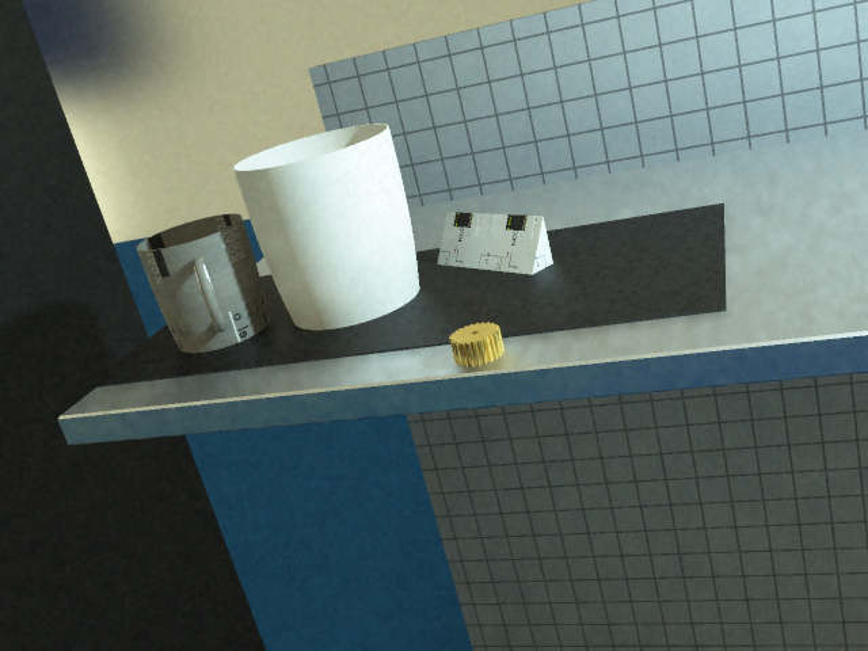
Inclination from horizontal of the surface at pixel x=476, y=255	58°
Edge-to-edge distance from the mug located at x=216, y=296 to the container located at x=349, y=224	0.011 m
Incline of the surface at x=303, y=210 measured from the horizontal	89°
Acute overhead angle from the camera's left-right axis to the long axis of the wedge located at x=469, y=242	49°
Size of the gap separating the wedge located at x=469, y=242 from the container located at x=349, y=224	0.038 m
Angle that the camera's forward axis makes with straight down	70°
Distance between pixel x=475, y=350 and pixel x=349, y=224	0.180 m
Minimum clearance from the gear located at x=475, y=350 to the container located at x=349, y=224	0.133 m
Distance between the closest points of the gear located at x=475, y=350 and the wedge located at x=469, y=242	0.140 m
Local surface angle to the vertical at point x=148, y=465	0°
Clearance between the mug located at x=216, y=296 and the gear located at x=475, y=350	0.222 m
